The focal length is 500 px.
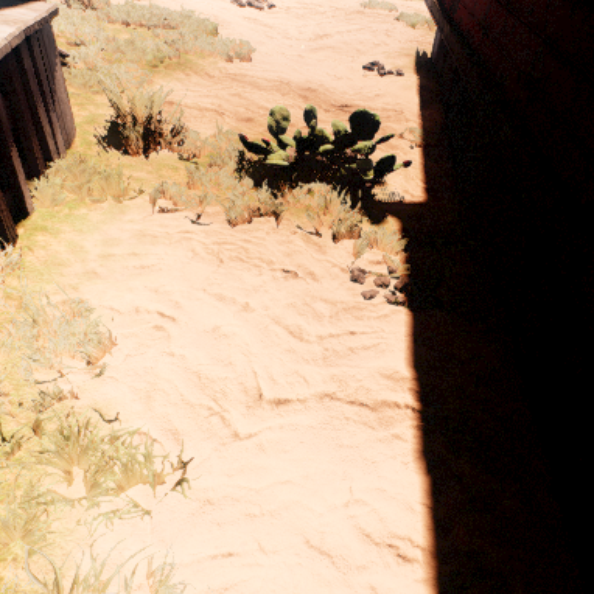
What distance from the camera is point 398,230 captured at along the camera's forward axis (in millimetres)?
3719

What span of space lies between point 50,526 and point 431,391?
170 cm

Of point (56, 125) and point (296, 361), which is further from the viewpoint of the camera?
point (56, 125)

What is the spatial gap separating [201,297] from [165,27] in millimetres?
5904

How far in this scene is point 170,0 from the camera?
360 inches

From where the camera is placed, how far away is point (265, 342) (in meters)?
2.65

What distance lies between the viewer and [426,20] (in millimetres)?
8589

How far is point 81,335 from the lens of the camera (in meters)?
2.55

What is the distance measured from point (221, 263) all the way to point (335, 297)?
75 centimetres

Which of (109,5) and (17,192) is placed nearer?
(17,192)

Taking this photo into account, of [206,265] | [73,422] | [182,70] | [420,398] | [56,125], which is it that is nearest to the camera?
[73,422]

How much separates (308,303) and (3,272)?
160 cm

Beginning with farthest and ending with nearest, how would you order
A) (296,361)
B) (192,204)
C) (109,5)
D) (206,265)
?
(109,5) > (192,204) > (206,265) > (296,361)

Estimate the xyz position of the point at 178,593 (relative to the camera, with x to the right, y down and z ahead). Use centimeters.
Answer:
(-37, 93, 152)

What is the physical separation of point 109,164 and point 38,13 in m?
0.94

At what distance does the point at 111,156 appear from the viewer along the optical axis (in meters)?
4.22

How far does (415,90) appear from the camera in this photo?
6.17 m

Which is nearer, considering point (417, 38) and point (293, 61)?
point (293, 61)

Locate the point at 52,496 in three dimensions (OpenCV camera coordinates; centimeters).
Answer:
(-85, 71, 181)

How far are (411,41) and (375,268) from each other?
19.0ft

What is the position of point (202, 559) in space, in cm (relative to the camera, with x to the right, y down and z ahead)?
(-33, 92, 170)

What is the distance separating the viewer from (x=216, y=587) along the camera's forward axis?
1.63 metres

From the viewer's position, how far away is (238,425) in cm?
217
